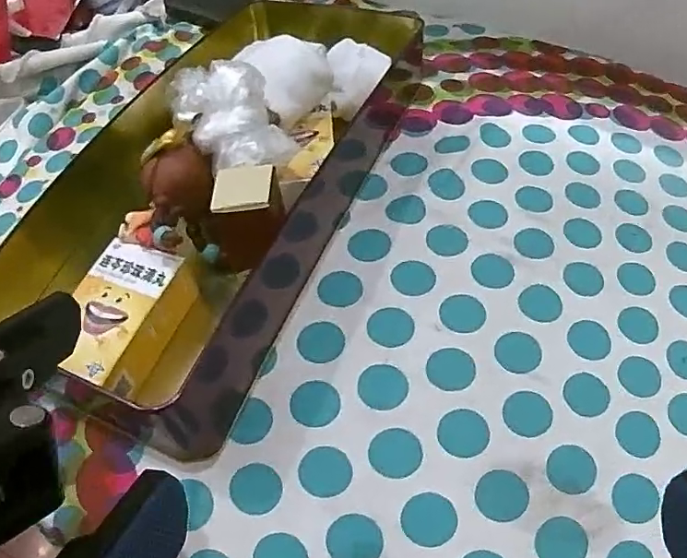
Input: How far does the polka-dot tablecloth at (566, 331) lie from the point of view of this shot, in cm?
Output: 28.0 centimeters
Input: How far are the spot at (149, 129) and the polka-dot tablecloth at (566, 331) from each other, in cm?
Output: 29.9 centimeters
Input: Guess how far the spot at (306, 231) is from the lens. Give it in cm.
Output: 28.9 centimeters
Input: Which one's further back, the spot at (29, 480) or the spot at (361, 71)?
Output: The spot at (361, 71)
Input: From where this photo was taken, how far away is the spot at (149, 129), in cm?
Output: 37.2 centimeters
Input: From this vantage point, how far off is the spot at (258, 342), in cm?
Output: 27.1 centimeters
